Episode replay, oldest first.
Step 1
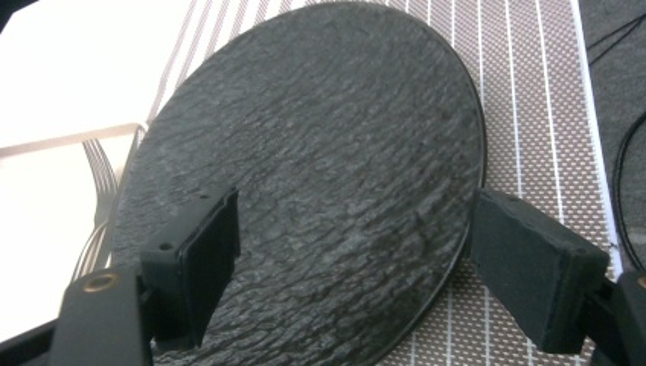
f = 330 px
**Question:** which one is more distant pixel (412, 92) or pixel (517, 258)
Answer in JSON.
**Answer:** {"value": "pixel (412, 92)"}

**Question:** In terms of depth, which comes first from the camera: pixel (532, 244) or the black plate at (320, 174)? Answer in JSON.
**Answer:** {"value": "pixel (532, 244)"}

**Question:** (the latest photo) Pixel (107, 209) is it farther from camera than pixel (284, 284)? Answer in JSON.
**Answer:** {"value": true}

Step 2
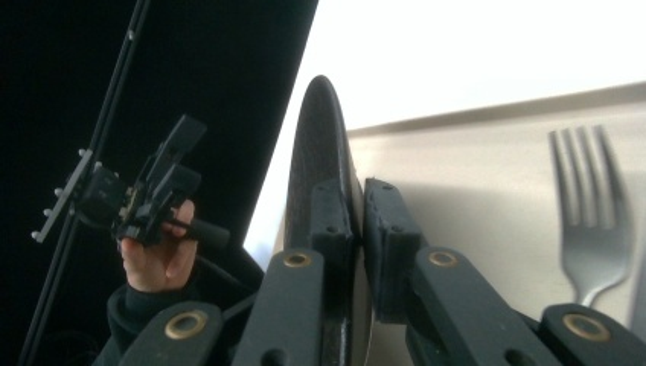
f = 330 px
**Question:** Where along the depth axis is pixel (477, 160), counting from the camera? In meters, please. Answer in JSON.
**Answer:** {"value_m": 0.197}

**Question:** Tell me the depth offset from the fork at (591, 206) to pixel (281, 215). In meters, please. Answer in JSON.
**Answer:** {"value_m": 0.330}

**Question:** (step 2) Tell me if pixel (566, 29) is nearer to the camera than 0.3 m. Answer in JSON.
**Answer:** {"value": true}

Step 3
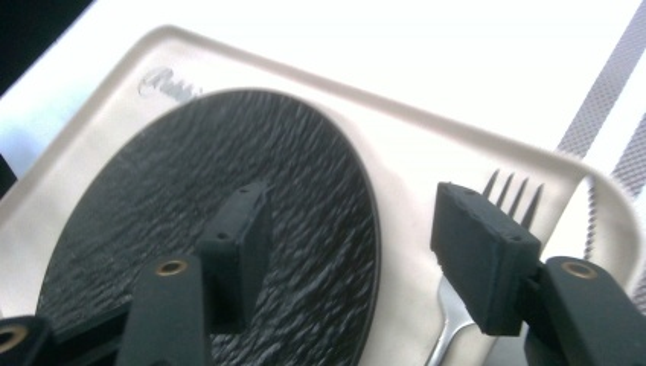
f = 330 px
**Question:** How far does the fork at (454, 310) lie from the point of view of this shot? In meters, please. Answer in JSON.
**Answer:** {"value_m": 0.140}

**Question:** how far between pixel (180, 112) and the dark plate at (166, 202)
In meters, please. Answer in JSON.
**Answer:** {"value_m": 0.067}

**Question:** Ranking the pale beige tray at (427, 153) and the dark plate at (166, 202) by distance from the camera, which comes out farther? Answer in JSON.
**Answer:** {"value": "dark plate"}

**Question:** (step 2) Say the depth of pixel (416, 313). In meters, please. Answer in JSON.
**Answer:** {"value_m": 0.072}

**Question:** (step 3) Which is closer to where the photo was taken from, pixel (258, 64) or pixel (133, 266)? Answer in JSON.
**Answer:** {"value": "pixel (133, 266)"}

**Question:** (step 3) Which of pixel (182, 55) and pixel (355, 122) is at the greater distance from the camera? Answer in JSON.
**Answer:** {"value": "pixel (182, 55)"}

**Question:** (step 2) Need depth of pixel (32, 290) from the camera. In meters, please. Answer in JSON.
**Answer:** {"value_m": 1.163}

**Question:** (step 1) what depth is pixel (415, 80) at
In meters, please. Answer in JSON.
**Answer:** {"value_m": 0.151}

